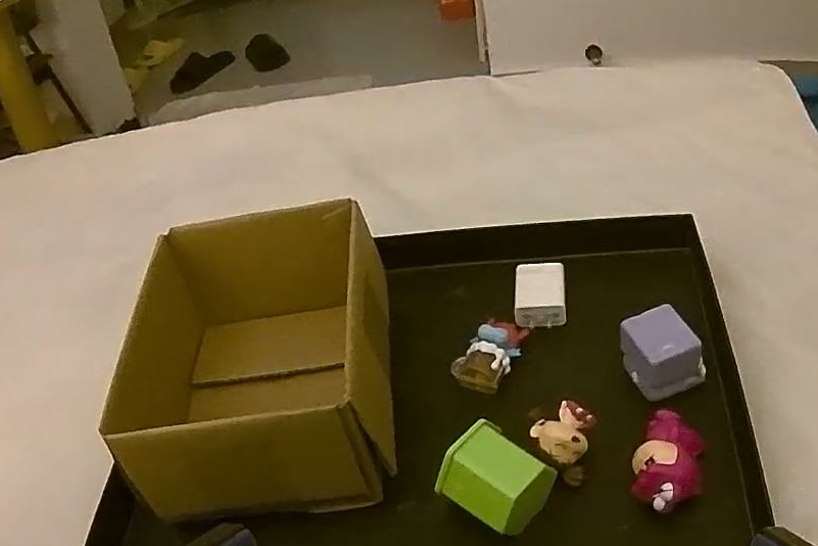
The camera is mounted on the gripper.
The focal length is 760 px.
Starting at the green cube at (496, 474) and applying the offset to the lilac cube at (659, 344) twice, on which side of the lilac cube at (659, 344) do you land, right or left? right
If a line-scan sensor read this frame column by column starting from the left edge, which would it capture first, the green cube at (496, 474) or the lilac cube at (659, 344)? the green cube
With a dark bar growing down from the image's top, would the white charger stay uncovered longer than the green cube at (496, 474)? no
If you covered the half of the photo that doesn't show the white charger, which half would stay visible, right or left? right
